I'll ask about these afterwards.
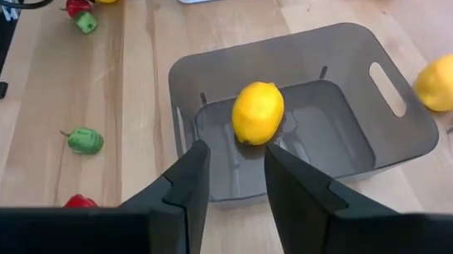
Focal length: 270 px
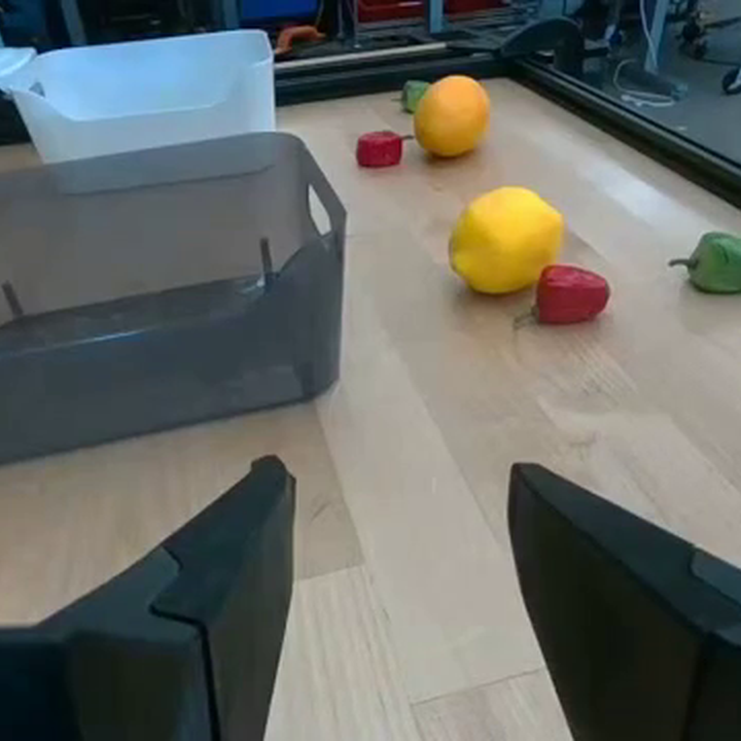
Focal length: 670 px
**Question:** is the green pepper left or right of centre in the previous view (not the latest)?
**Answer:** left

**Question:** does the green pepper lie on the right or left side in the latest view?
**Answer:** right

